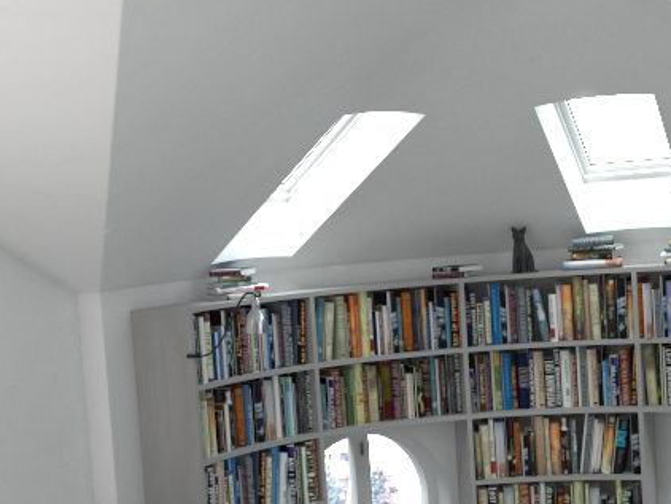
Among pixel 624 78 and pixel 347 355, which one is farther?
pixel 347 355

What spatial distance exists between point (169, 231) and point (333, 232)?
4.63ft

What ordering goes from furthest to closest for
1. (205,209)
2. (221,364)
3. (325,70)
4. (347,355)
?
(347,355) > (221,364) > (205,209) > (325,70)

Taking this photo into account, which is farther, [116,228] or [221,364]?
[221,364]

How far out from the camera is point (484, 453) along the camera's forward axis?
8.06 m

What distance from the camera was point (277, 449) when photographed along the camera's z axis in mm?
7502

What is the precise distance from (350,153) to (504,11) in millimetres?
1284

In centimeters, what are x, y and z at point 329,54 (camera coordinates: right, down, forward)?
(-3, -80, 581)

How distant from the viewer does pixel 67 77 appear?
4.65m

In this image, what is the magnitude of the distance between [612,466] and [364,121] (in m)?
2.42

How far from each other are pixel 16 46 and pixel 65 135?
0.66 m

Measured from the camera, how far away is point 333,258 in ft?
26.4

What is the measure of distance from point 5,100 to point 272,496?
10.8 ft

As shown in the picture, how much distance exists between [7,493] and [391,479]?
21172 mm

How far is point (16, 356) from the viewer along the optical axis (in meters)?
6.34

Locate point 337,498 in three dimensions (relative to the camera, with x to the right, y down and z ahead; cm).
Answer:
(5, 460, 2619)

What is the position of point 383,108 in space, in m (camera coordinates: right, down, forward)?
(0.23, -0.68, 6.87)

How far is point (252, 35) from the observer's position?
5.07 metres

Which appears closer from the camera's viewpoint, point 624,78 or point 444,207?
point 624,78

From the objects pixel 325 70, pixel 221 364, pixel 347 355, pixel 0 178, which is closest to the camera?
pixel 0 178

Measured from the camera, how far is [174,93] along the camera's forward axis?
5083 mm

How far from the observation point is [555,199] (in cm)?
789

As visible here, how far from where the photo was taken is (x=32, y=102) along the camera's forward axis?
15.9ft
